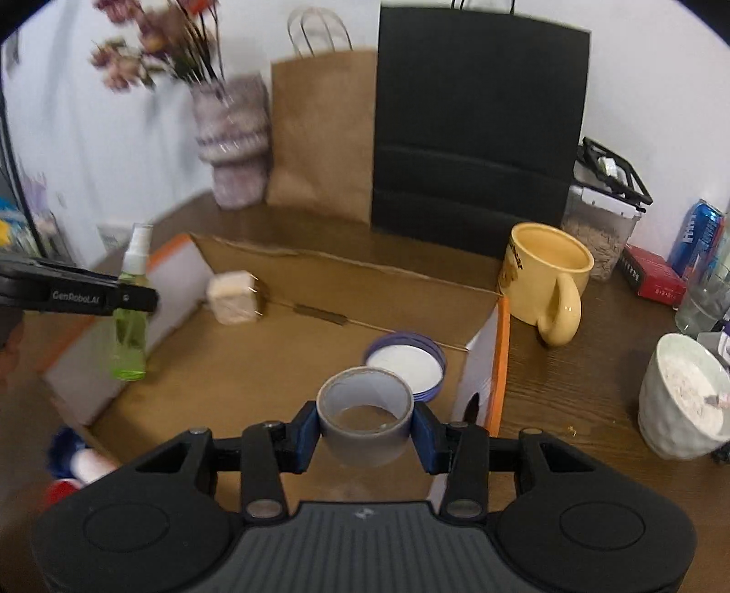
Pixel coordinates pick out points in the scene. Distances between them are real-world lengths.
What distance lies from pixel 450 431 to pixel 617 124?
0.514 metres

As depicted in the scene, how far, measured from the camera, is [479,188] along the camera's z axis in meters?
0.382

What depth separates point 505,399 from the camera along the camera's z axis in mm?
267

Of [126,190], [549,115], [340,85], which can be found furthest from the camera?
[126,190]

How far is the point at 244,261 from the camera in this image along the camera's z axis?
0.335 meters

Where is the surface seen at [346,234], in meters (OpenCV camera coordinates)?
(-0.028, -0.136, 0.473)

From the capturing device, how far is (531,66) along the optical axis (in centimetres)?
25.6

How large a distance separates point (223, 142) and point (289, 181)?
0.136 metres

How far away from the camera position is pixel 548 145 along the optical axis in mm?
308

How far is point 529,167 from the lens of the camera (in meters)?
0.337

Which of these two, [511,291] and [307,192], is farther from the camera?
[307,192]

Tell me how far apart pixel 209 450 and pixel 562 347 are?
334 millimetres

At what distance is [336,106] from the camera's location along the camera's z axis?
418 millimetres

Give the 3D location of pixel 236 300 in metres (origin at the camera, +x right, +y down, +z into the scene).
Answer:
(-0.127, -0.028, 0.314)

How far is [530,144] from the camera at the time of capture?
0.318 meters

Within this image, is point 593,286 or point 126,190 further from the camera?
point 126,190

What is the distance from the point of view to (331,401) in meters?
0.149

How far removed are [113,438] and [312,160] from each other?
1.524 ft

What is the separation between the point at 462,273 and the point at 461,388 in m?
0.188

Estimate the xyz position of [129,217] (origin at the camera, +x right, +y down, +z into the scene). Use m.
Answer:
(-0.791, -0.375, 0.885)

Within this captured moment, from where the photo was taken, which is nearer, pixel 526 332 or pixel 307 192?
pixel 526 332

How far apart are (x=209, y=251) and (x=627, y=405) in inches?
18.35

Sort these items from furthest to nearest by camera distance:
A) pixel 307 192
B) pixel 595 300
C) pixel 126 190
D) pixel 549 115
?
pixel 126 190
pixel 307 192
pixel 595 300
pixel 549 115
